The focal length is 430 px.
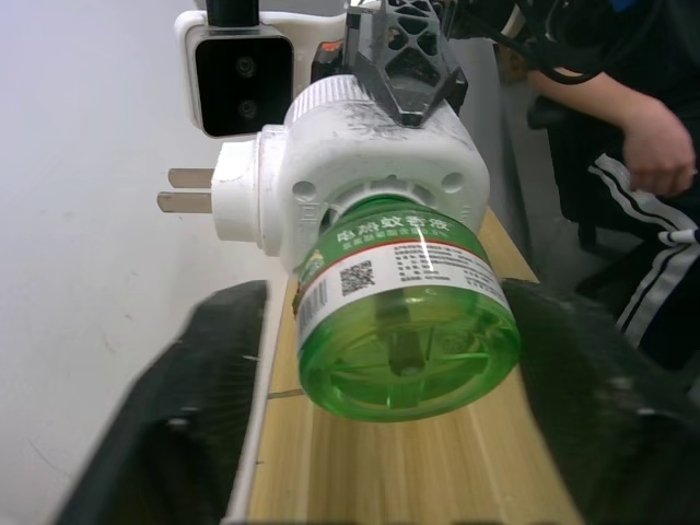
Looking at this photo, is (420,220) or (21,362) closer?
(420,220)

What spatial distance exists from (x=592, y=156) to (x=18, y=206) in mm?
877

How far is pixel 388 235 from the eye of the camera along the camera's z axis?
0.260 feet

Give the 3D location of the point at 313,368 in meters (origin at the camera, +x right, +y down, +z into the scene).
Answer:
(-0.006, 0.019, 0.078)

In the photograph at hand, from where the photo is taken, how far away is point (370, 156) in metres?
0.10

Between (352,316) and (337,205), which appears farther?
(337,205)

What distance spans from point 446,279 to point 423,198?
3.7 cm

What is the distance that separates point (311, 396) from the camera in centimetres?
8.4

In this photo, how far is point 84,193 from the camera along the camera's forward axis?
31.6cm

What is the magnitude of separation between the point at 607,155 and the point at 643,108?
6.16 inches

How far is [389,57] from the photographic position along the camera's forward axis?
11.0 centimetres

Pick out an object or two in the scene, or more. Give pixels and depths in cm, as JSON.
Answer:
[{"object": "green liquid bottle", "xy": [405, 317], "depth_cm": 7.1}]

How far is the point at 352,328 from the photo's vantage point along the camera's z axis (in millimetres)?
72

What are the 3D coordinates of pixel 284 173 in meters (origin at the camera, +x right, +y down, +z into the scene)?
(-0.015, -0.020, 0.101)

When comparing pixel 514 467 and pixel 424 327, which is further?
pixel 514 467

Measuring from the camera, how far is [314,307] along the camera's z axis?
0.258 ft

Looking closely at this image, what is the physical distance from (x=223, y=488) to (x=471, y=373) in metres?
0.05

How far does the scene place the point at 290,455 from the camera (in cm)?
38.7
